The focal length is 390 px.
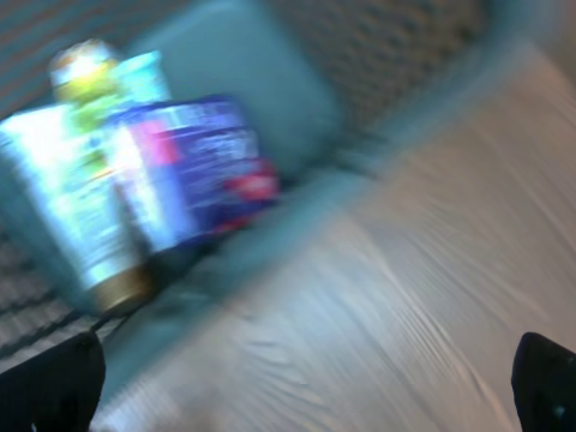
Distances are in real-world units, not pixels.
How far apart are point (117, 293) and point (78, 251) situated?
0.051 metres

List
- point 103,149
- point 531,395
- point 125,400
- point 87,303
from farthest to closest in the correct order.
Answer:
point 125,400 > point 87,303 > point 103,149 > point 531,395

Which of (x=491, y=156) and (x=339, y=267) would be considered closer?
(x=339, y=267)

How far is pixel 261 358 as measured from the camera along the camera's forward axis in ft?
1.431

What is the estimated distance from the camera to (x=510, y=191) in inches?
19.88

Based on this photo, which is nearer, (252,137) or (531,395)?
(531,395)

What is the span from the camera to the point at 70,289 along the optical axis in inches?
15.37

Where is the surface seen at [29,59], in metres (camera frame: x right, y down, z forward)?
(-0.237, -0.144, 0.363)

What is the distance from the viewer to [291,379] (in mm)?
437

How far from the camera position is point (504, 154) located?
0.511 meters

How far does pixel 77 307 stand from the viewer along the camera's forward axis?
1.257 feet

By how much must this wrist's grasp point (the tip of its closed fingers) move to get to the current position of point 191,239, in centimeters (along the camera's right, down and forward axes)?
(-9.1, -1.2, 26.8)

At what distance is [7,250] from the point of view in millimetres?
373

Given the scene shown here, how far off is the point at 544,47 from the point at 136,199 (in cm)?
58.7

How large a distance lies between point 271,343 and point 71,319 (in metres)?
0.203

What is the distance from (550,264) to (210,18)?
0.525m

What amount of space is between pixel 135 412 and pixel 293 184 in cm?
29.5

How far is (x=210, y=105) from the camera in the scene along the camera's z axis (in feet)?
1.232

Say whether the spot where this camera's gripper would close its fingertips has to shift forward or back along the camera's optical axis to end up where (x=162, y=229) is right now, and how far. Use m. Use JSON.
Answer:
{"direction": "forward", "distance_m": 0.263}

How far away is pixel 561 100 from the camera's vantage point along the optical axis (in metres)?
0.535

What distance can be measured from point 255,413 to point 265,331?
88 mm

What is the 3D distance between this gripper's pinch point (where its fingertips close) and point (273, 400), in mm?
378

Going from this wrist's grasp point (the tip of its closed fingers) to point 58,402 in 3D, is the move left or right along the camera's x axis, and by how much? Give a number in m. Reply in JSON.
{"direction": "left", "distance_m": 0.050}

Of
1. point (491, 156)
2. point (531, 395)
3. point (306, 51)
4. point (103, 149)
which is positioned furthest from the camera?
point (491, 156)

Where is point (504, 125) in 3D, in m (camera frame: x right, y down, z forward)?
(0.295, -0.123, 0.518)

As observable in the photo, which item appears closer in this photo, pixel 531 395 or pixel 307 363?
pixel 531 395

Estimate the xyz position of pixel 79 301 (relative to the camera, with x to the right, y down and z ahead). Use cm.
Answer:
(-20.4, 8.4, 38.7)
